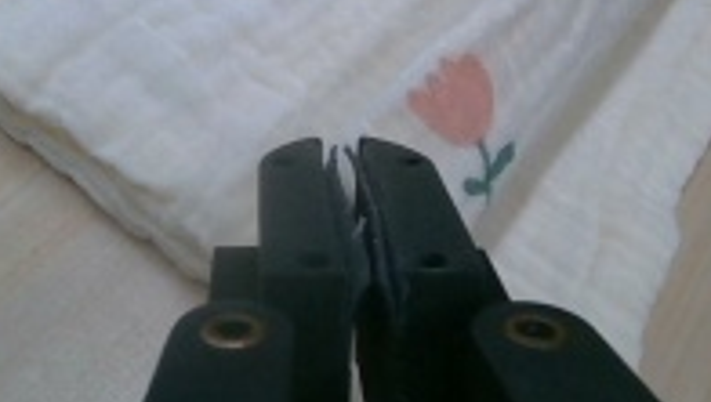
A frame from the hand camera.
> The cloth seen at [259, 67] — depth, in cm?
Approximately 15.5 cm.
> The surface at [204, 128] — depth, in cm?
Approximately 13.7 cm.
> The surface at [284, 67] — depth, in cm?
Approximately 15.7 cm.
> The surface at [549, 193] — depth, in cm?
Approximately 16.7 cm.
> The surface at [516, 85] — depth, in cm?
Approximately 17.0 cm.
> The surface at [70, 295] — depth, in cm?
Approximately 13.3 cm.
